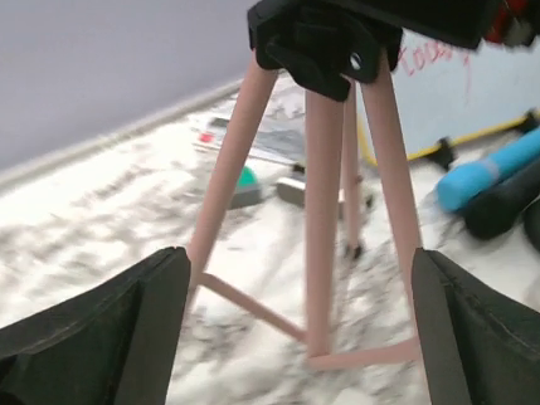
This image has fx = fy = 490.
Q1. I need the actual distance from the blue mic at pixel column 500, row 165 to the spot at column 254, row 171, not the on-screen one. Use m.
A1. 0.287

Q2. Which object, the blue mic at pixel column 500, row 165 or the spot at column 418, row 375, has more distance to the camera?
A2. blue mic at pixel column 500, row 165

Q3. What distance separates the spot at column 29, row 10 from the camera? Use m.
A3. 0.547

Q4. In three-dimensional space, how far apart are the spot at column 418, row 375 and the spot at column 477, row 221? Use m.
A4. 0.178

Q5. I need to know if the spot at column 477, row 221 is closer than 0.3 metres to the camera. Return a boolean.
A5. False

